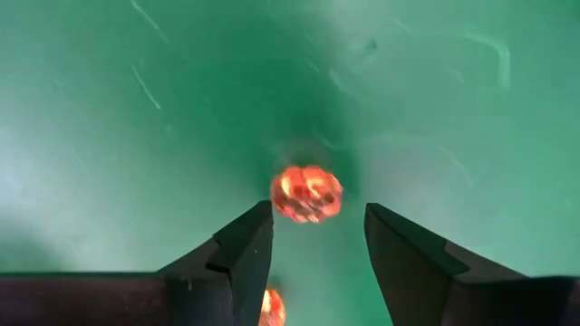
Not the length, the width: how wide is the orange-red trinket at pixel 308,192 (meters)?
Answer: The orange-red trinket at pixel 308,192: about 0.026 m.
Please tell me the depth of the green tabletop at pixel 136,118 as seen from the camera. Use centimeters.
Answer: I'd estimate 9.8 cm.
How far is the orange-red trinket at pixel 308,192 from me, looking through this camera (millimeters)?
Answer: Estimated at 106 mm.
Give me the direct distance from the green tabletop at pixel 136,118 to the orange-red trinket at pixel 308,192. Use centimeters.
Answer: That's roughly 6.4 cm.
